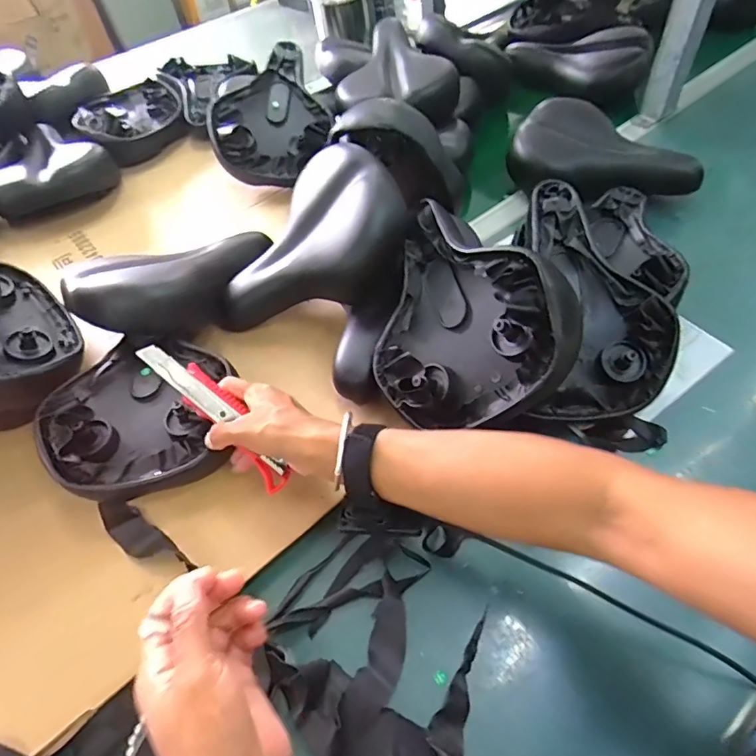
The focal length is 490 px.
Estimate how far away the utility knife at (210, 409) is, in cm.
44.4
